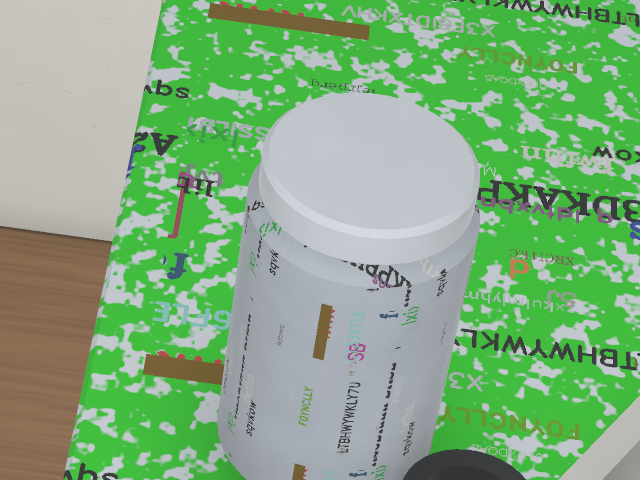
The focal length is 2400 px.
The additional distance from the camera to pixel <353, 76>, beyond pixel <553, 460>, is fifteen centimetres.
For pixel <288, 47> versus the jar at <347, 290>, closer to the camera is the jar at <347, 290>.
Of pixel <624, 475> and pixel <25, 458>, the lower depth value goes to pixel <624, 475>.
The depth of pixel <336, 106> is seventy-seven centimetres.
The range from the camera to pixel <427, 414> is eighty centimetres.
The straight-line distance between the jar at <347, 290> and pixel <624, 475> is eleven centimetres.
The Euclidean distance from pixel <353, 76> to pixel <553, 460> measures twenty-two centimetres.
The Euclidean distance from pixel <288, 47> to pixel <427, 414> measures twenty-five centimetres.
